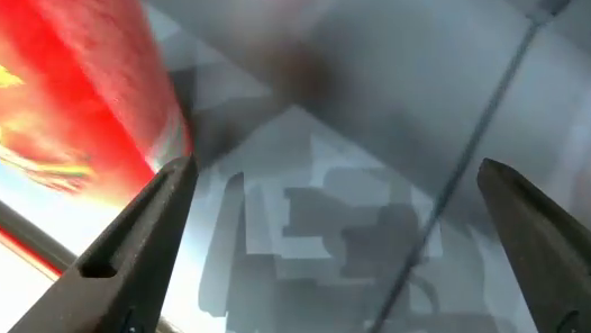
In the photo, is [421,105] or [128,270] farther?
[421,105]

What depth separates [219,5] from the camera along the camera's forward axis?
0.238 metres

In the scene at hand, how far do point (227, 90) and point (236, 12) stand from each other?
0.058m

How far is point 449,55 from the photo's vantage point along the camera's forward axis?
0.246 metres

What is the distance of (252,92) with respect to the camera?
0.712 feet

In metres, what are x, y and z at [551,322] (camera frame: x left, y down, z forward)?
(-0.060, 0.037, 0.081)

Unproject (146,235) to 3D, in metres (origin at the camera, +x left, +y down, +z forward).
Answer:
(0.035, 0.016, 0.087)

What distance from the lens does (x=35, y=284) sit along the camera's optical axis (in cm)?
16.0

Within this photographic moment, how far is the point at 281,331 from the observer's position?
170 millimetres

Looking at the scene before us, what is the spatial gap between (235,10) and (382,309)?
0.651ft

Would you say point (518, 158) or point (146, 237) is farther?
point (518, 158)

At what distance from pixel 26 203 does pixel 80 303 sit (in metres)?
0.132

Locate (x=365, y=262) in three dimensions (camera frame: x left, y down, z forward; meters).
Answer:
(-0.037, 0.050, 0.187)

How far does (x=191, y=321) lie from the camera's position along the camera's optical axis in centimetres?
16.8

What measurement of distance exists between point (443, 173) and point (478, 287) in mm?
66

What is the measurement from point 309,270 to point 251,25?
6.09 inches

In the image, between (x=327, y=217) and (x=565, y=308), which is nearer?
(x=565, y=308)

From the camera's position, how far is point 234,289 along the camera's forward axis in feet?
0.572

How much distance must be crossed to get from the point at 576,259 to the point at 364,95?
16.3 cm

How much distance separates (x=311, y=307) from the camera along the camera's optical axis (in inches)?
6.90

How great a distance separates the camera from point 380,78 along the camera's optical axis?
0.232 meters
